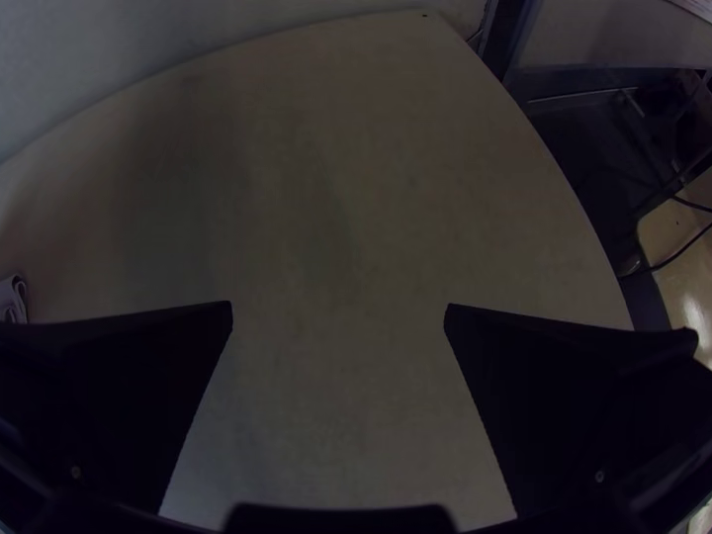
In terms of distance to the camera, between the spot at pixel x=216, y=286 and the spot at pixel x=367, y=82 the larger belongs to the spot at pixel x=367, y=82.
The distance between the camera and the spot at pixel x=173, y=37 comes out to 28.0 cm.
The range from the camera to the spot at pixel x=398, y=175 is 26.0 cm.
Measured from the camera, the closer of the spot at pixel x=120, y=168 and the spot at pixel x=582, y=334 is the spot at pixel x=582, y=334.
